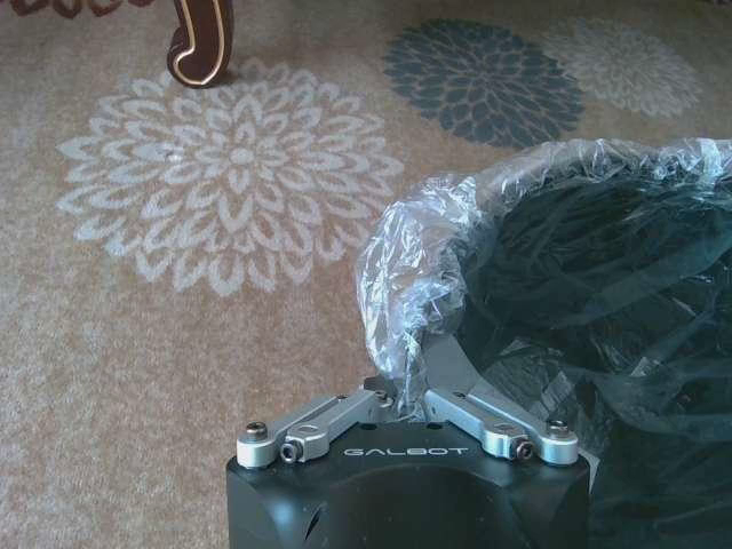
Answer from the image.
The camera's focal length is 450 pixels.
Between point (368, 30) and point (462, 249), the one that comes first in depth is point (462, 249).
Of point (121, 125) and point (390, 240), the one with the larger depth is point (121, 125).
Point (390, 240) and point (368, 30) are 31.9 in apart.
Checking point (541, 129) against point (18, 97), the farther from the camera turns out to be point (541, 129).
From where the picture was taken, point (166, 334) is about 19.0 in away.
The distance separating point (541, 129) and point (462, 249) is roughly 27.6 in.
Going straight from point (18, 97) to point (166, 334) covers 17.3 in.
